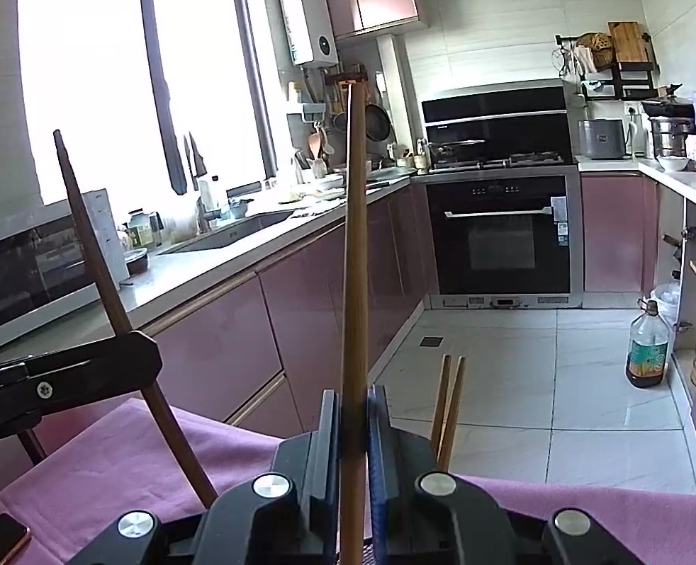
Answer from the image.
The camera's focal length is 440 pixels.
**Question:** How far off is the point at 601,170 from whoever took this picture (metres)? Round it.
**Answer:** 1.8

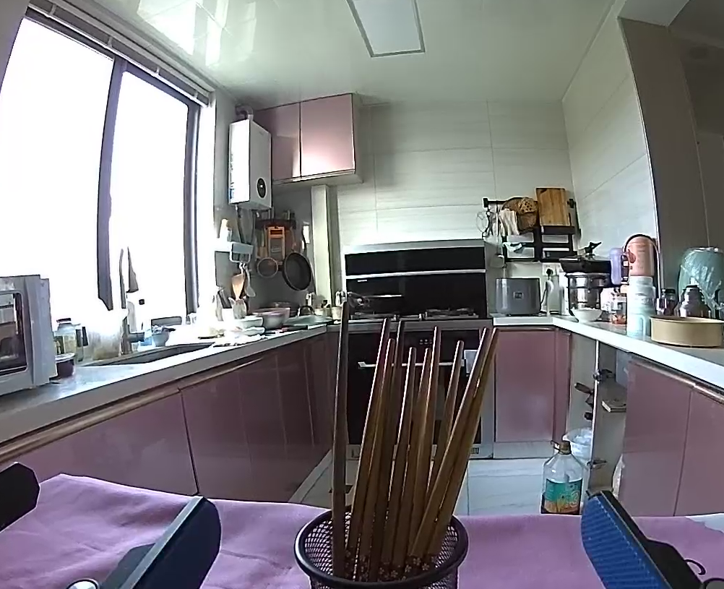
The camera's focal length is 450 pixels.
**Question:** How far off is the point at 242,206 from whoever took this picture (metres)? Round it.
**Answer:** 2.6

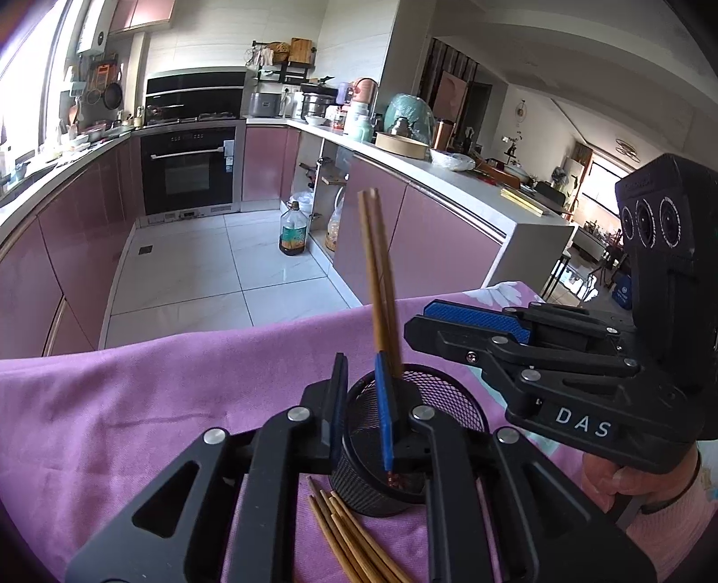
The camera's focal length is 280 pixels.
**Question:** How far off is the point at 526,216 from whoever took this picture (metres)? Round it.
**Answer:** 0.7

